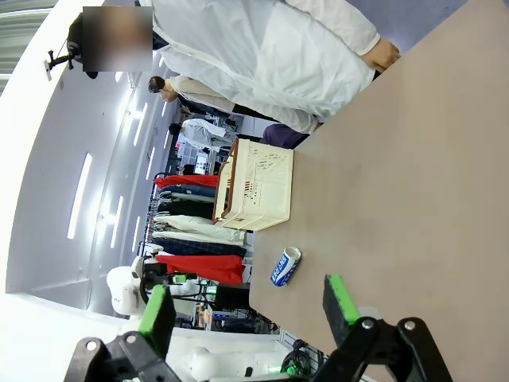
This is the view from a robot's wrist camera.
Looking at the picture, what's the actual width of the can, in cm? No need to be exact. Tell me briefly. Looks like 6 cm.
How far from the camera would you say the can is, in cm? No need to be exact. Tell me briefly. Looks like 81 cm.
